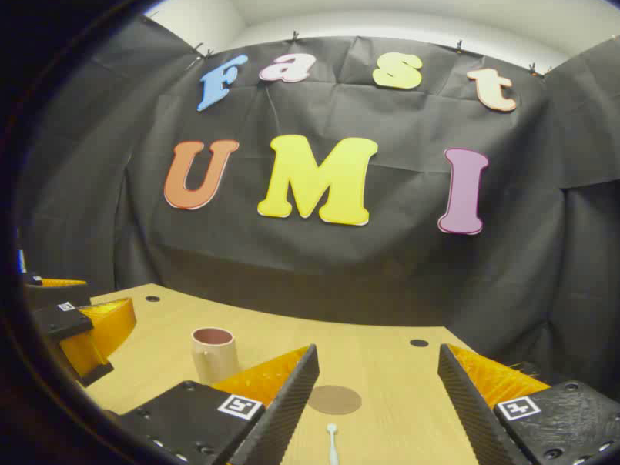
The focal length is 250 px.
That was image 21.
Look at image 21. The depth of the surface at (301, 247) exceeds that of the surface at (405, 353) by 0.274 m.
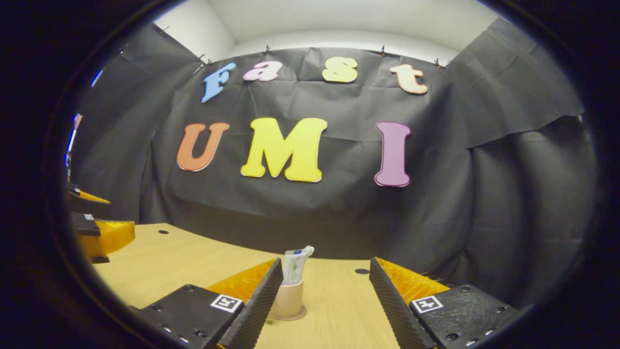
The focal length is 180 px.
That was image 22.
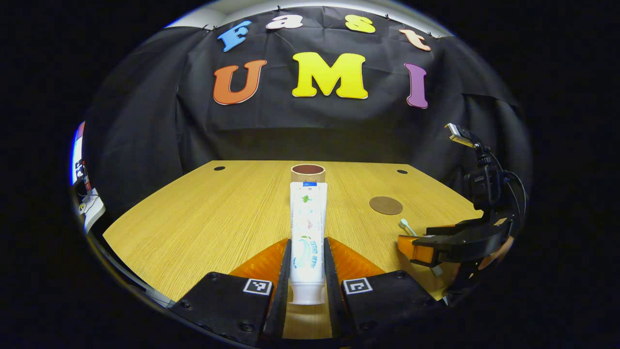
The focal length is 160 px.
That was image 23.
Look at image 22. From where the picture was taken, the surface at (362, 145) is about 0.710 m away.
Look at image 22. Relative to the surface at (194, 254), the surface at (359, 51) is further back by 0.390 m.
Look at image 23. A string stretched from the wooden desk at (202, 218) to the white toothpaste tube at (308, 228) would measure 0.281 m.
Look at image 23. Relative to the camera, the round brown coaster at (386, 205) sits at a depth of 0.356 m.
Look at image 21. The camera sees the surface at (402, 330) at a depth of 0.664 m.
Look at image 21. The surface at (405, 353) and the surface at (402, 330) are 0.171 m apart.
